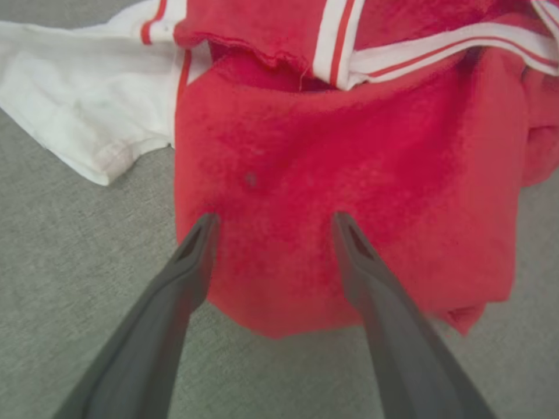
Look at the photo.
how far apart point (279, 197) and point (174, 15)
I need it in cm. Digits only. 8.9
Compute the depth of point (174, 15) in camera coordinates. I need it in cm. Digits only. 11.6
Point (194, 138) is how far from point (480, 89) in cm? Digits only. 13.7
How far from the camera would you say point (194, 138) is in cm? Digits only. 11.3
Point (488, 354): less than 6.3 cm from camera? Answer yes or no. No
